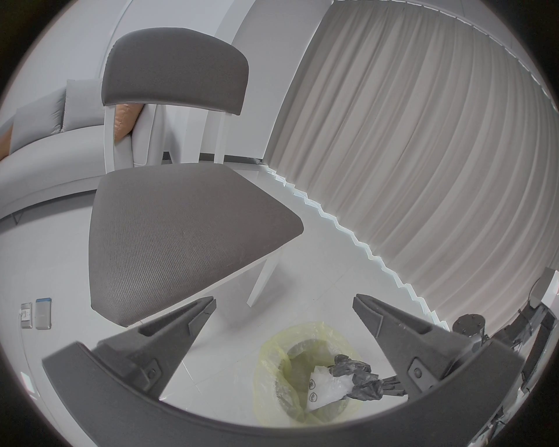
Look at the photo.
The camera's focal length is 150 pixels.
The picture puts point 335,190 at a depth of 1.40 metres.
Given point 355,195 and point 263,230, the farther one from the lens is point 355,195.
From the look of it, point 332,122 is 1.29 metres from the camera.
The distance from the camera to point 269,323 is 0.53 metres.
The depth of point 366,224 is 1.27 metres.
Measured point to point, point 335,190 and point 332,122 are 0.70 metres apart.
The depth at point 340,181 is 1.35 metres.
